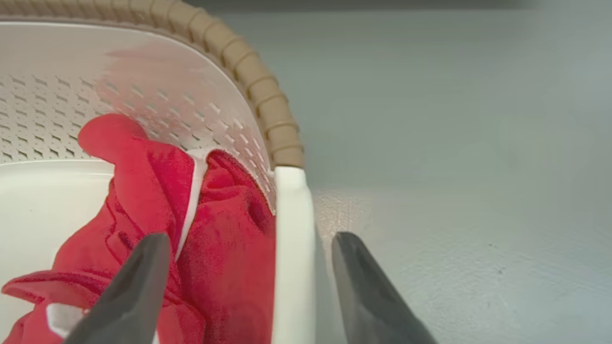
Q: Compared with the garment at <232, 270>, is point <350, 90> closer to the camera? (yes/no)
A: no
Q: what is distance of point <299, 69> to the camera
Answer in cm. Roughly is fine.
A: Approximately 29 centimeters.
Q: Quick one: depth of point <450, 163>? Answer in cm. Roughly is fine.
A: 26 centimeters or so.
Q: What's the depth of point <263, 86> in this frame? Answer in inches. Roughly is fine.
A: It's roughly 5 inches from the lens.
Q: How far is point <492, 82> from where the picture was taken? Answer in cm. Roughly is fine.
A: About 28 centimeters from the camera.
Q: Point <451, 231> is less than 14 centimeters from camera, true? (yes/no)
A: no
